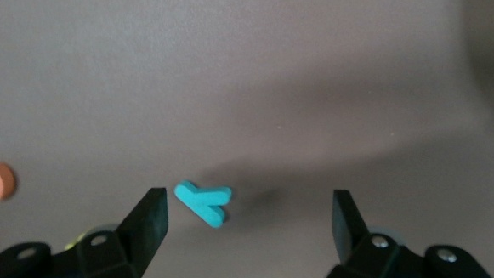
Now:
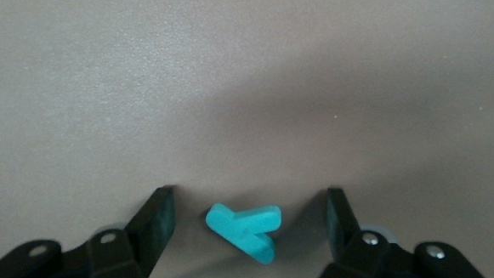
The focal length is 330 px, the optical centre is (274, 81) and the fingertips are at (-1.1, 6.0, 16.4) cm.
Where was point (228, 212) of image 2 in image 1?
[192, 187]
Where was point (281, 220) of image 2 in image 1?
[230, 196]
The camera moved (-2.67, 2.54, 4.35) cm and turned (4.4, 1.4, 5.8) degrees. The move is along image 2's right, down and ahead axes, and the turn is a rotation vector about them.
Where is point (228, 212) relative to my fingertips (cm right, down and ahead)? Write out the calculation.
Match in image 1: (192, 187)
Lens distortion: small
Corrected for the turn = (192, 187) rotated by (-4.4, -1.4, -5.8) degrees = (194, 225)
Parallax in x = 194 - 228 = -34 px
Pixels from centre = 194 - 274 = -80 px
Depth = (focal length · move right - pixels from centre · move ahead) / parallax = (330 · (-2.67) - (-80) · 4.35) / (-34) = (-881.1 - (-348)) / (-34) = -533.1 / (-34) = 15.7 cm
Right of the camera = (x - centre x) · depth / focal length = (228 - 274) · 15.7 / 330 = -2.2 cm
Down from the camera = (y - centre y) · depth / focal length = (212 - 81) · 15.7 / 330 = 6.2 cm
From the fingertips = (right, down, depth) - fingertips = (-2.2, 6.2, 15.7) - (-1.1, 6.0, 16.4) = (-1.1, 0.2, -0.7) cm
Between the fingers? yes
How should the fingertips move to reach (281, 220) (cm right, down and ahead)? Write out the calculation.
Match in image 1: (230, 196)
Lens distortion: small
Corrected for the turn = (230, 196) rotated by (-4.4, -1.4, -5.8) degrees = (234, 230)
Parallax in x = 234 - 281 = -47 px
Pixels from centre = 234 - 274 = -40 px
Depth = (focal length · move right - pixels from centre · move ahead) / parallax = (330 · (-2.67) - (-40) · 4.35) / (-47) = (-881.1 - (-174)) / (-47) = -707.1 / (-47) = 15.0 cm
Right of the camera = (x - centre x) · depth / focal length = (281 - 274) · 15.0 / 330 = 0.3 cm
Down from the camera = (y - centre y) · depth / focal length = (220 - 81) · 15.0 / 330 = 6.3 cm
From the fingertips = (right, down, depth) - fingertips = (0.3, 6.3, 15.0) - (-1.1, 6.0, 16.4) = (1.4, 0.3, -1.4) cm
Between the fingers? yes
